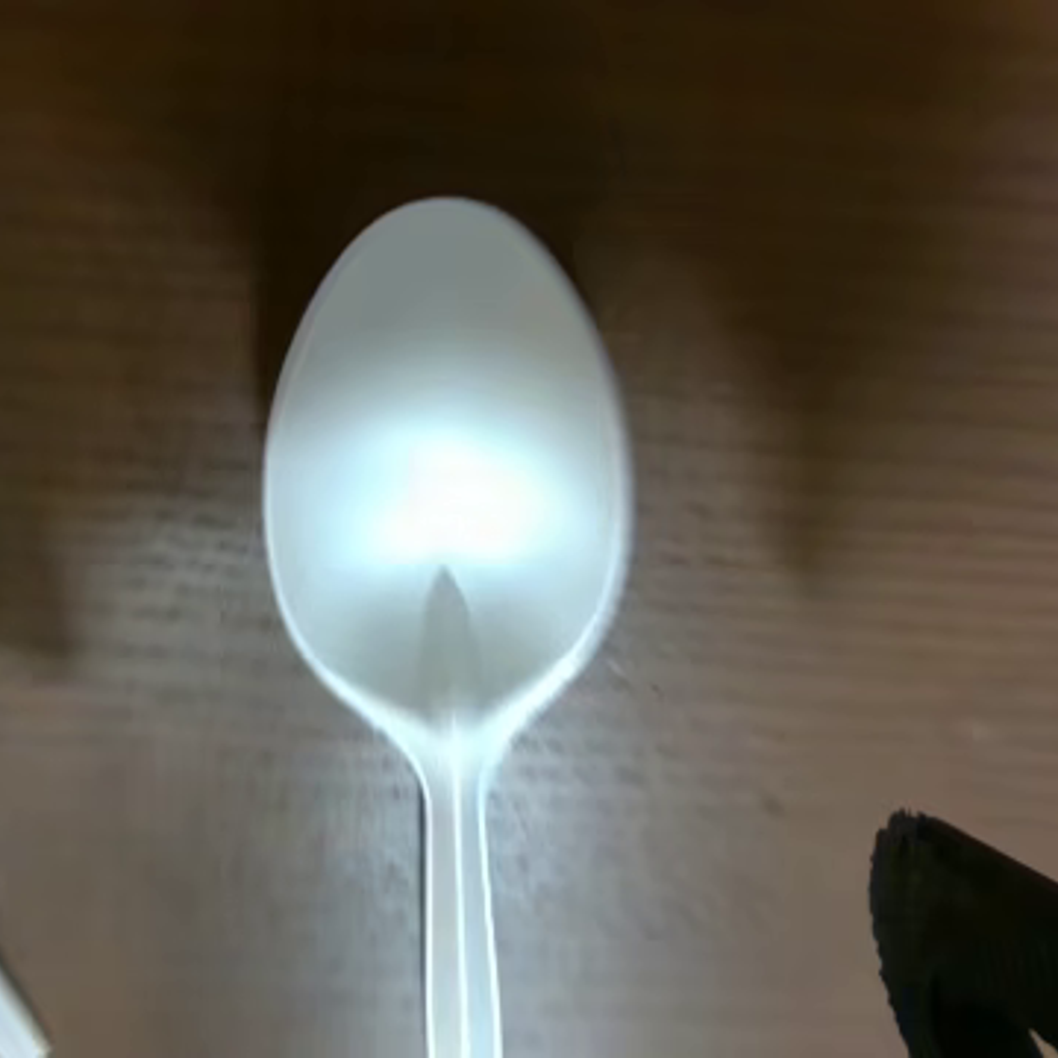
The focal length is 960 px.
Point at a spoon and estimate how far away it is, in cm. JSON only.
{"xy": [445, 442], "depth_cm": 9.2}
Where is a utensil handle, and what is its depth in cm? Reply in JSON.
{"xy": [462, 980], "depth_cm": 14.3}
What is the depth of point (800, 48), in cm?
8.9
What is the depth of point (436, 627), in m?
0.104
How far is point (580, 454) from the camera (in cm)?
9.5
